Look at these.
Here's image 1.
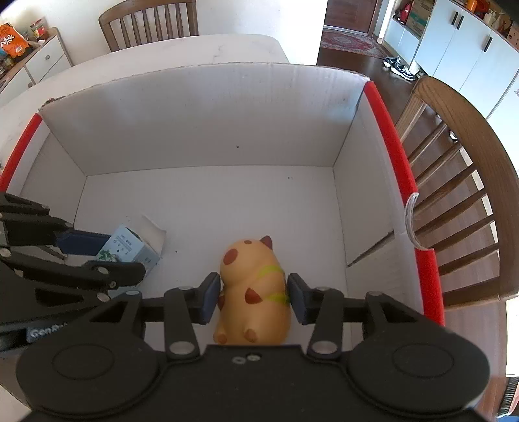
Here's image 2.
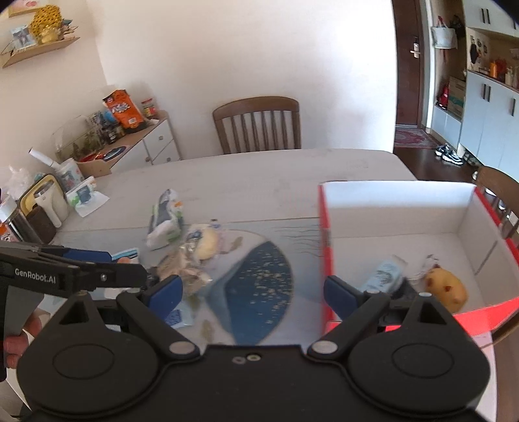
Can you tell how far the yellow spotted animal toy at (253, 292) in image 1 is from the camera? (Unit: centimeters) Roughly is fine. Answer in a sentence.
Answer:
It's 12 centimeters away.
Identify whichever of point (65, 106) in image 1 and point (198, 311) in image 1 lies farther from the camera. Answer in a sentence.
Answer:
I think point (65, 106) in image 1.
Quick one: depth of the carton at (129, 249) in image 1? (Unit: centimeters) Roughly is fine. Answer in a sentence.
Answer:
I'd estimate 15 centimeters.
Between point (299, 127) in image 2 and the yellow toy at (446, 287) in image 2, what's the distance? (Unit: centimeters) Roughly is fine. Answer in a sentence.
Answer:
It's about 108 centimeters.
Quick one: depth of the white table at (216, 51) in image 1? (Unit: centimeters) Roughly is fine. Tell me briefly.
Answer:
32 centimeters from the camera.
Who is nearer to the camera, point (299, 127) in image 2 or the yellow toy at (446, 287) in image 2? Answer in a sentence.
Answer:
The yellow toy at (446, 287) in image 2 is closest.
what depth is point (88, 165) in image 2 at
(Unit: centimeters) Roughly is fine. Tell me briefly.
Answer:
Maybe 78 centimeters.
